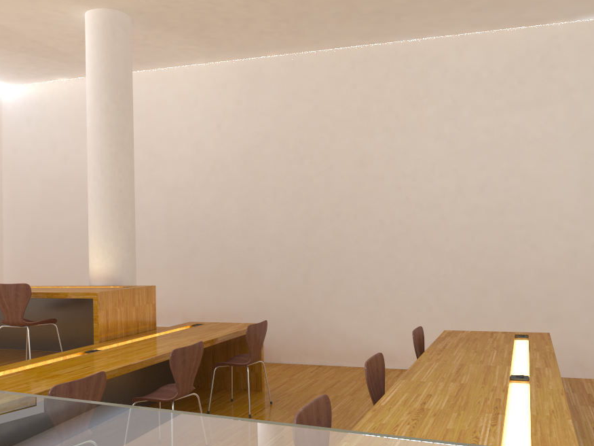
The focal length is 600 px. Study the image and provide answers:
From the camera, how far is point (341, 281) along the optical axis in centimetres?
649

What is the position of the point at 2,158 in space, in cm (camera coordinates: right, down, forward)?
(-405, -89, 826)

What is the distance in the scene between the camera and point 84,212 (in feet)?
25.4

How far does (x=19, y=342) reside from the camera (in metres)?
5.73

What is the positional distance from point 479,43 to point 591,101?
120 cm

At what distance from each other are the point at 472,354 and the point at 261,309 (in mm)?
3494

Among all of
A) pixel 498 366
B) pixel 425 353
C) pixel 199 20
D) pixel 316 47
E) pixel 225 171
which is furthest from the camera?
pixel 225 171

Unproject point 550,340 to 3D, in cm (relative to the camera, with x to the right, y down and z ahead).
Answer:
(171, 80, 407)

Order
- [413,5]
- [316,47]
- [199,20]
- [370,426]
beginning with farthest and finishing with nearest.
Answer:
[316,47], [199,20], [413,5], [370,426]

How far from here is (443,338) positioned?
4279 mm

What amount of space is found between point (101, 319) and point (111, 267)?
3.32ft

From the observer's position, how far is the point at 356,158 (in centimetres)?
647

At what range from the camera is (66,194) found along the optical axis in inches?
309

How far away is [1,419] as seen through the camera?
220 centimetres

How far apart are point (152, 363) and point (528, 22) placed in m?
4.66

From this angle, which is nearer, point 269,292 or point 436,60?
point 436,60

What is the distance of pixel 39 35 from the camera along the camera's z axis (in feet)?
20.6

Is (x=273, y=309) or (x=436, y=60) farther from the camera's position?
(x=273, y=309)

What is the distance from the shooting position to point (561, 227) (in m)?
5.73

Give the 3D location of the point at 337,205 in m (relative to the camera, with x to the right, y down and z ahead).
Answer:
(0.43, -0.19, 6.53)

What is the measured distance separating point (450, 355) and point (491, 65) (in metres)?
3.51

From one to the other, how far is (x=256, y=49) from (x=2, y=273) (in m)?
4.68

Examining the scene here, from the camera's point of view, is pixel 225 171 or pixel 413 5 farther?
pixel 225 171
